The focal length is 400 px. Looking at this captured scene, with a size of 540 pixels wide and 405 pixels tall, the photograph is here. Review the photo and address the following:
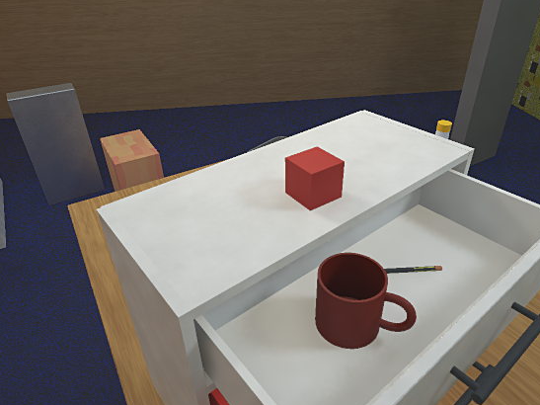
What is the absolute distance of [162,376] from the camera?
581 mm

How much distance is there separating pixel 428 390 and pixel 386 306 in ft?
0.53

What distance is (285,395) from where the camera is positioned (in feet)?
1.38

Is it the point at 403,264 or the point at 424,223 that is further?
the point at 424,223

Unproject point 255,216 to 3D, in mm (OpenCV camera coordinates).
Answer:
(-18, 17, 481)

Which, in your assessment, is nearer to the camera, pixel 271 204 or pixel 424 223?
pixel 271 204

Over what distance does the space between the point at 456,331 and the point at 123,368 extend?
0.61 meters

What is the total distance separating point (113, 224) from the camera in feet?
1.56

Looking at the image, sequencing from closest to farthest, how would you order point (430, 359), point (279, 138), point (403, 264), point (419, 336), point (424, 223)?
point (430, 359) < point (419, 336) < point (403, 264) < point (424, 223) < point (279, 138)

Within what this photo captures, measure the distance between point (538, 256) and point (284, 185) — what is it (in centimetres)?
30.5

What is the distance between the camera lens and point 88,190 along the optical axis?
2.52 m

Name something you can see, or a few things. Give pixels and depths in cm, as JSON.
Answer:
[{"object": "block", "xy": [314, 177], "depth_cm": 46.4}, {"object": "pen", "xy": [413, 269], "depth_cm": 55.9}, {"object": "mug", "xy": [349, 315], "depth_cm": 43.2}]

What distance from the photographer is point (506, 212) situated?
57.9 cm

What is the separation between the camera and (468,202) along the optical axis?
622mm

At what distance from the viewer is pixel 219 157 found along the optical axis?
2.91 meters

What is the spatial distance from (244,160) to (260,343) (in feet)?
0.87

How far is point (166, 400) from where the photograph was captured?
2.117ft

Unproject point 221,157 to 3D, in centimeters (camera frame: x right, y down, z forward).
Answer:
(-35.3, -32.8, 291.0)
